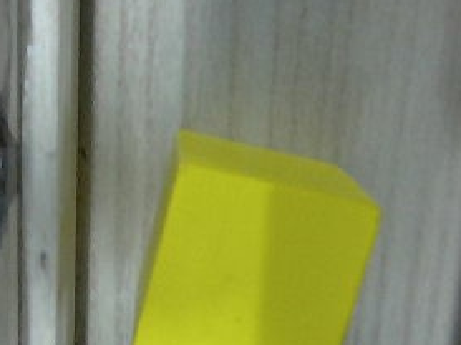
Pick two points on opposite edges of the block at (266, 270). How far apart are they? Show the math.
True size ≈ 4.9 cm
Edges: (155, 242), (357, 293)
Apparent size = √((357 - 155)² + (293 - 242)²) = 208 px
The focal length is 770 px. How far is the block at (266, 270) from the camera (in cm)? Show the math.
Depth = focal length × true size / apparent size = 770 × 4.9 / 208 = 18.1 cm
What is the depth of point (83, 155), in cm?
21.9
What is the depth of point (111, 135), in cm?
21.8
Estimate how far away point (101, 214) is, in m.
0.223
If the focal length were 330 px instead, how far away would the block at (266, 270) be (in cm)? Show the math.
Depth = focal length × true size / apparent size = 330 × 4.9 / 208 = 7.8 cm
